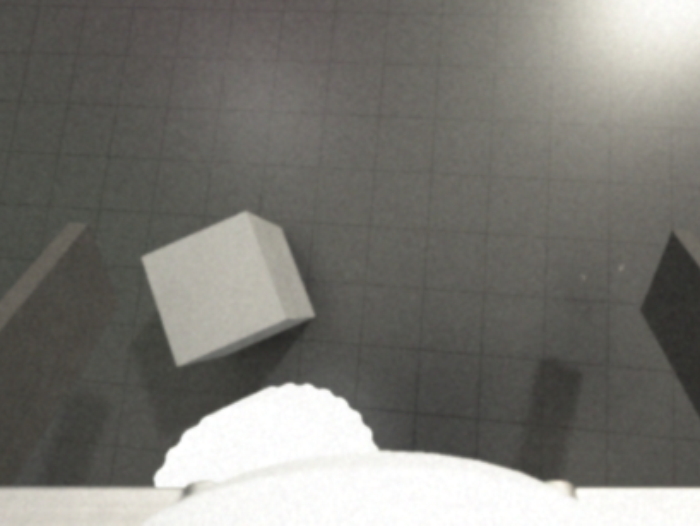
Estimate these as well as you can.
> is the cube on the gripper's right side
Nope.
> What is the current distance between the fingertips and the cap, in cm?
About 4.2 centimeters from the cap.
> how far left-right is the surface at (618, 76) relative to the hand
(in cm)
Approximately 6.3 centimeters to the right.
